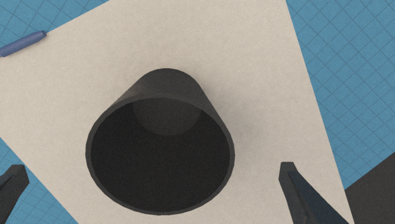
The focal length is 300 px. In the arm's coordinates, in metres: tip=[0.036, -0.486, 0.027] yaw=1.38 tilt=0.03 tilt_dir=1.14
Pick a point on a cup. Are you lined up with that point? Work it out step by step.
Cup: pixel (161, 147)
Going straight down, the gripper lands at: (167, 80)
Offset right in the picture ≈ -0.009 m
Offset up in the picture ≈ -0.061 m
Picture right, in the arm's axes = (cos(yaw), sin(yaw)) = (cos(1.38), sin(1.38)) = (0.190, 0.982)
Picture up, in the arm's axes = (-sin(yaw), cos(yaw)) = (-0.982, 0.190)
Move = offset right × picture right + offset up × picture up = -0.009 × (0.190, 0.982) + (-0.061) × (-0.982, 0.190) = (0.058, -0.020) m
New position = tip + move = (0.036, -0.486) + (0.058, -0.020) = (0.094, -0.506) m
Distance to move = √(0.058² + (-0.020)²) = 0.061 m
Lined up (within 0.02 m)? 0.061 ≥ 0.02, so no
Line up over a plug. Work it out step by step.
Plug: pixel (22, 43)
Going straight down, the gripper lands at: (167, 80)
Offset right in the picture ≈ -0.102 m
Offset up in the picture ≈ 0.021 m
Picture right, in the arm's axes = (cos(yaw), sin(yaw)) = (cos(1.38), sin(1.38)) = (0.190, 0.982)
Picture up, in the arm's axes = (-sin(yaw), cos(yaw)) = (-0.982, 0.190)
Move = offset right × picture right + offset up × picture up = -0.102 × (0.190, 0.982) + 0.021 × (-0.982, 0.190) = (-0.040, -0.096) m
New position = tip + move = (0.036, -0.486) + (-0.040, -0.096) = (-0.004, -0.582) m
Distance to move = √((-0.040)² + (-0.096)²) = 0.104 m
Lined up already (within 0.02 m)? 0.104 ≥ 0.02, so no
